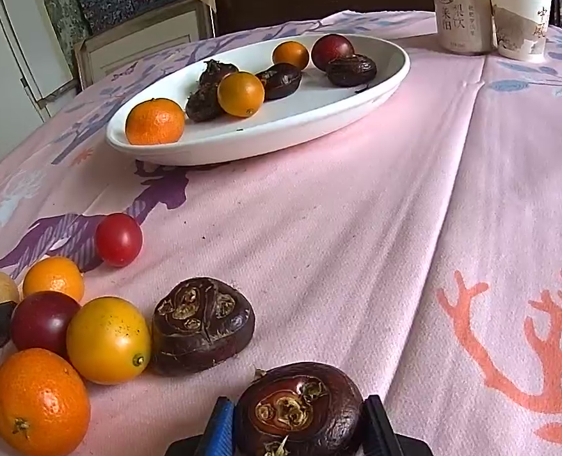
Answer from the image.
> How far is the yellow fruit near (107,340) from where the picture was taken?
About 13.6 cm.
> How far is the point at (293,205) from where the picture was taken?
About 21.6 cm.
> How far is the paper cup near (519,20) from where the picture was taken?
About 30.7 cm.
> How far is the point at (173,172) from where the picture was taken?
About 28.4 cm.
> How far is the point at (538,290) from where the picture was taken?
About 13.2 cm.
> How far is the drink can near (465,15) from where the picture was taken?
About 34.6 cm.
